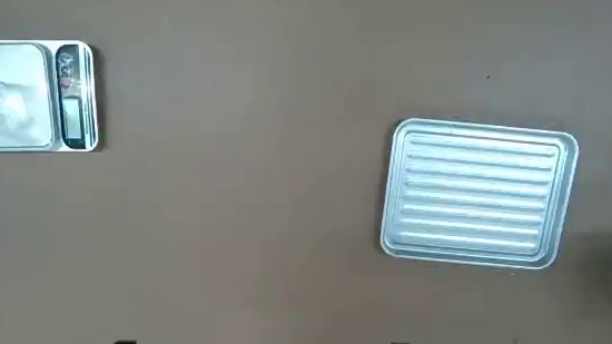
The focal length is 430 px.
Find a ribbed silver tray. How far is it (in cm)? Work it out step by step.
Pixel: (477, 193)
Opposite edges: (388, 185), (567, 203)
Apparent size = sqrt((567 - 388)^2 + (203 - 185)^2) = 180 px
Physical size ≈ 25.6 cm
Distance from the camera = focal length * physical size / apparent size = 430 * 25.6 / 180 = 61.2 cm
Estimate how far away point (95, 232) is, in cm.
64.8
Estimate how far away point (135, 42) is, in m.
0.593
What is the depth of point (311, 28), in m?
0.582
